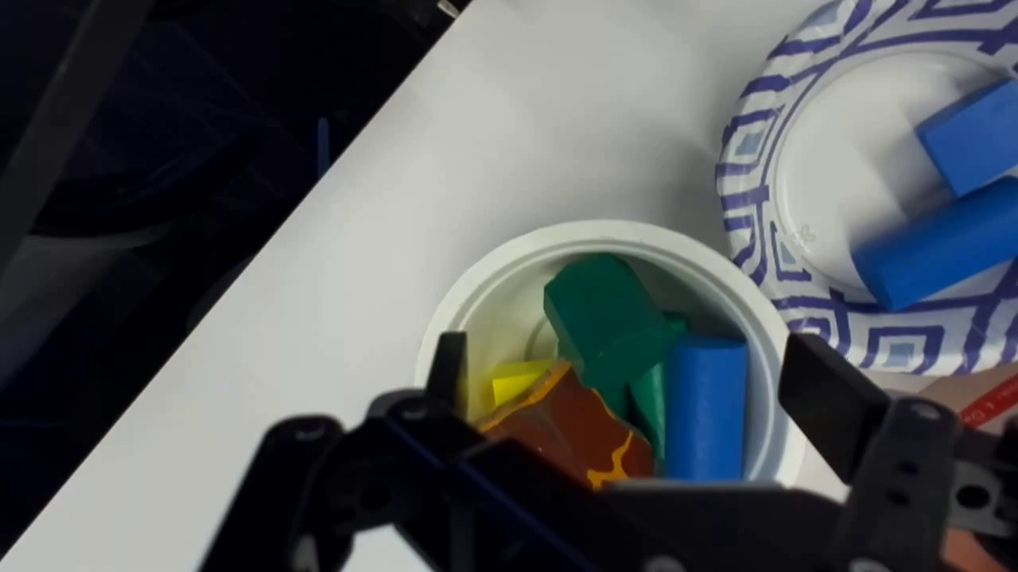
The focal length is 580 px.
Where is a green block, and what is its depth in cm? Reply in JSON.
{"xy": [600, 305], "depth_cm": 23.7}
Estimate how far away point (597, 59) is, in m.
0.26
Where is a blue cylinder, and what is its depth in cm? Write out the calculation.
Pixel: (706, 410)
Edge pixels: (665, 406), (744, 409)
Span in pixels = √((744 − 665)² + (409 − 406)²) = 79 px
Actual span ≈ 3.3 cm
Depth = focal length × actual span / span in pixels = 580 × 3.3 / 79 = 24.2 cm
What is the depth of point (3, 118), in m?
0.15
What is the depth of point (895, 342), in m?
0.24
